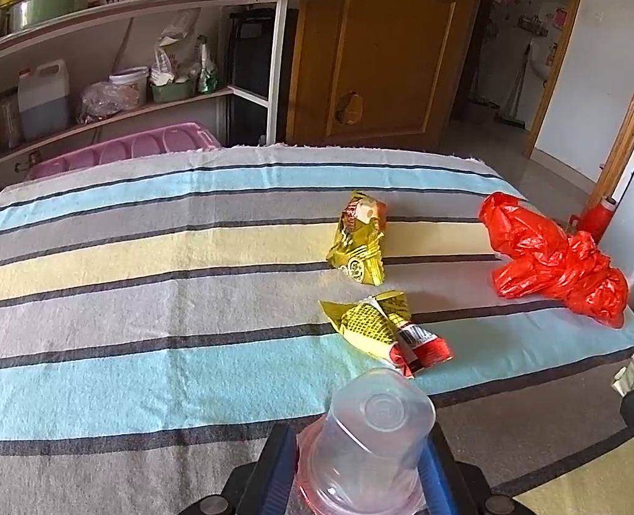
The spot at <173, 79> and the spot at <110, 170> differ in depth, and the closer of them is the spot at <110, 170>.
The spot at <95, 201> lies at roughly 29 cm from the camera.
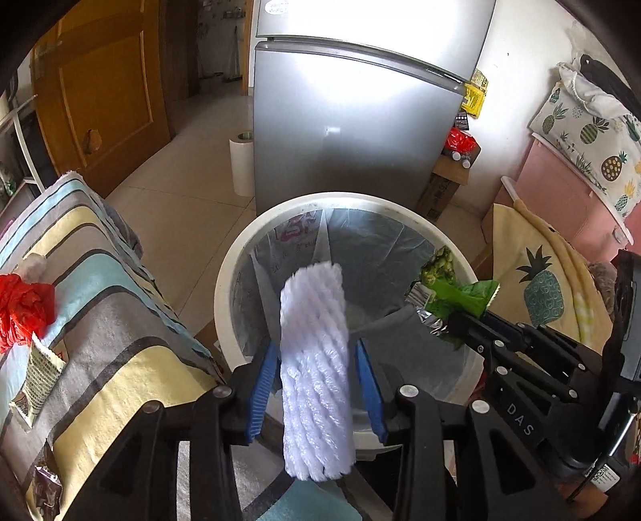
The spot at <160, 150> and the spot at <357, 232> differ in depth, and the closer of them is the spot at <357, 232>.
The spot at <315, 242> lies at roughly 29 cm from the camera.
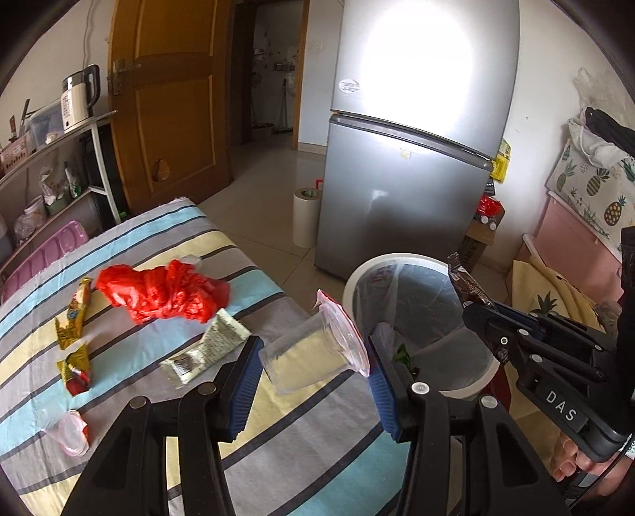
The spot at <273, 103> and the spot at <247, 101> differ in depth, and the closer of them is the spot at <247, 101>.
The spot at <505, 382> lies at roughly 43 cm from the camera.
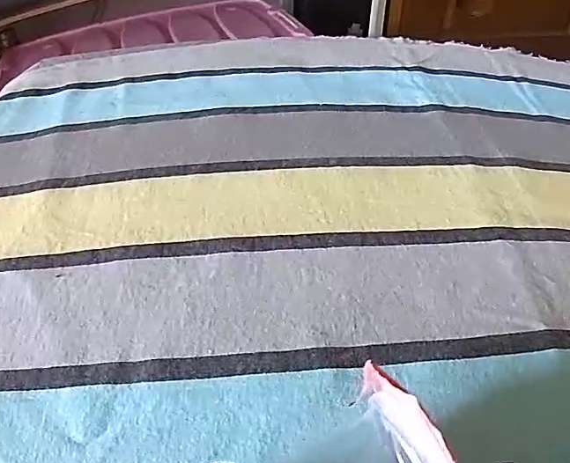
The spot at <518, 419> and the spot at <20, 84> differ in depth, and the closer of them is the spot at <518, 419>.
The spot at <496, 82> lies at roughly 31 cm from the camera.
